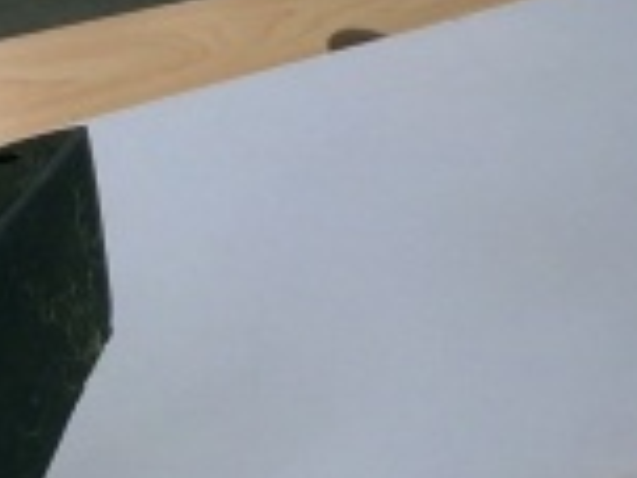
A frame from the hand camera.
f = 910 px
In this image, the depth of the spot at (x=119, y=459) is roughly 30.7 cm.
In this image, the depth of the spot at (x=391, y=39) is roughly 54.1 cm.
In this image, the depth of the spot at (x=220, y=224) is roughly 39.8 cm.
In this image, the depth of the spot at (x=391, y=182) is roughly 44.2 cm.
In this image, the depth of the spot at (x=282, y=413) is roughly 33.2 cm.
